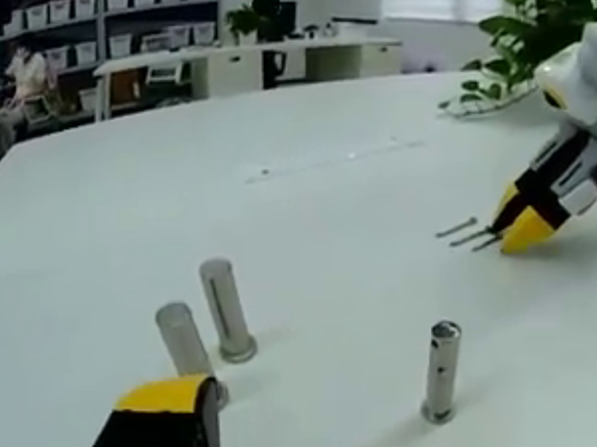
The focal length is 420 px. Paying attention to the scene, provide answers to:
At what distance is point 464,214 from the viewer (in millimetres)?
401

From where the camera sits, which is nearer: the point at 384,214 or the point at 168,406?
the point at 168,406

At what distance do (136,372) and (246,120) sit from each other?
0.62m

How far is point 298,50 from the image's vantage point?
4296 mm

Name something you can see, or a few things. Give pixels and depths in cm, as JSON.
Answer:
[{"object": "cotter pins", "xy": [472, 236], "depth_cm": 36.0}, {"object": "metal pins", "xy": [444, 368], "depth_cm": 18.0}]

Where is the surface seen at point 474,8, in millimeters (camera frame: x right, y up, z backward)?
(1307, 1725, -2831)

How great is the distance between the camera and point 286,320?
29.0 centimetres

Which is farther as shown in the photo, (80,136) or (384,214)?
(80,136)

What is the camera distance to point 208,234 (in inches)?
16.07

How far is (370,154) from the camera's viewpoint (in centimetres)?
57.9

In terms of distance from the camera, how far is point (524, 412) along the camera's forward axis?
19.0 cm

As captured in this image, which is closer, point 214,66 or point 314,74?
point 214,66

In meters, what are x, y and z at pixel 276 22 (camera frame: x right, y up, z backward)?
(-0.270, 1.664, -3.306)

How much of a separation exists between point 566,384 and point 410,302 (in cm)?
12.5

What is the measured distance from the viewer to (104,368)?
10.09 inches

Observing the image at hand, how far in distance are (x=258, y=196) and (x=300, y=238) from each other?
111 mm

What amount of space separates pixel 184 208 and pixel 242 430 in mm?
299

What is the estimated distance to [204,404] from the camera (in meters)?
0.10
